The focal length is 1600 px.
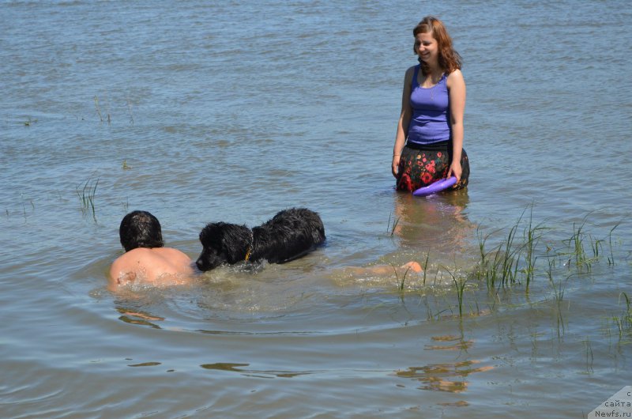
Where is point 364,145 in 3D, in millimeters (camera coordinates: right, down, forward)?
(581, -770, 19172)

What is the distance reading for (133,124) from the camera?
71.5ft

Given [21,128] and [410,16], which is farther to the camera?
[410,16]

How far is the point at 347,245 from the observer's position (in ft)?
43.0

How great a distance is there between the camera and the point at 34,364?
29.3 ft

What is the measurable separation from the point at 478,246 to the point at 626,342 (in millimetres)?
4031

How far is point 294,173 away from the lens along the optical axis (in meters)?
17.1

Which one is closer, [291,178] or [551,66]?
[291,178]

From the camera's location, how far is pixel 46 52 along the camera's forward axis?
31219mm

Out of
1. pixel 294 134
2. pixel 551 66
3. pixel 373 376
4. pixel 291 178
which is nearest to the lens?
pixel 373 376

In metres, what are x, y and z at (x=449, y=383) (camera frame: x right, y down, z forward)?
(0.66, 0.86, 7.91)

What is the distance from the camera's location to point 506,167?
1678 centimetres

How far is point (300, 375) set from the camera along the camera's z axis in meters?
8.28

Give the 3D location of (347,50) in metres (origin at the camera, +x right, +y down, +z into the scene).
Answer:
(0.56, -2.87, 28.86)

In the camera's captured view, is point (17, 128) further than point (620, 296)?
Yes

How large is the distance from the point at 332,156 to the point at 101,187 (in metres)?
2.92

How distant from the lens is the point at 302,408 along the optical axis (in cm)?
760

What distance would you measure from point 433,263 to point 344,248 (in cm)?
138

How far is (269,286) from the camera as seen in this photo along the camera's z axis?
37.7 feet

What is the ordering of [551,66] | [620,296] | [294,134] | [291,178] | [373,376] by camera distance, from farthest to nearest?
[551,66] → [294,134] → [291,178] → [620,296] → [373,376]

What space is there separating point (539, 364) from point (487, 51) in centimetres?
1895

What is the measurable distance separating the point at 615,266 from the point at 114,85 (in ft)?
54.3

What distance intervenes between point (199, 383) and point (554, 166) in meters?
8.86
